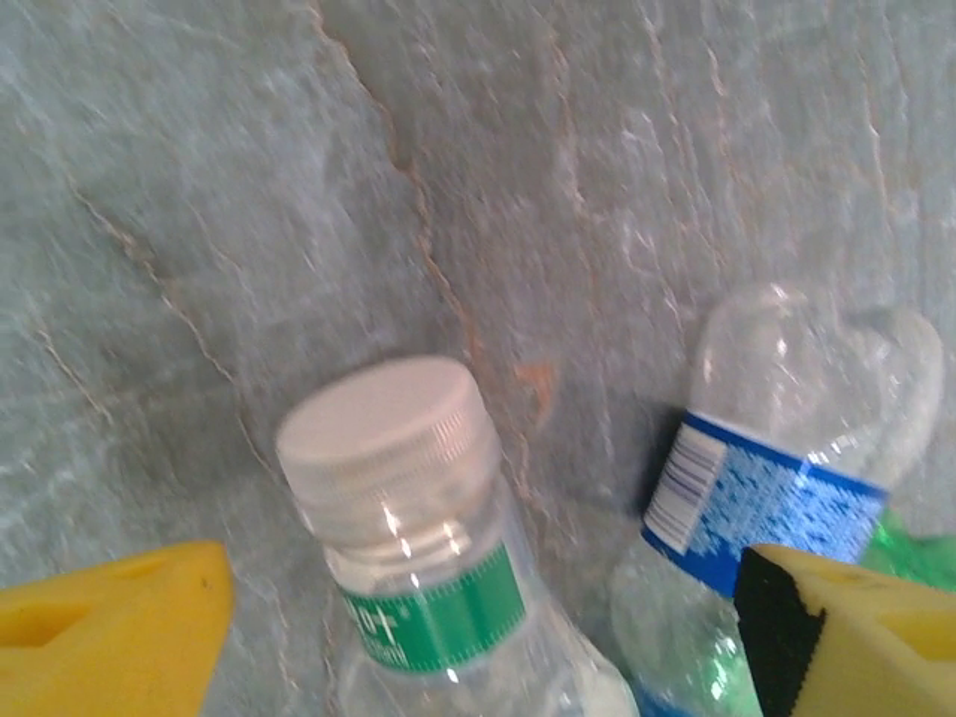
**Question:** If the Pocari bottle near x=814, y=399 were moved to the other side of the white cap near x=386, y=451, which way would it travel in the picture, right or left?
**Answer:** Left

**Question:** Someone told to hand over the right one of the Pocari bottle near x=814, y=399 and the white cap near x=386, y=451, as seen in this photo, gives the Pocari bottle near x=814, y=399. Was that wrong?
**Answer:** No

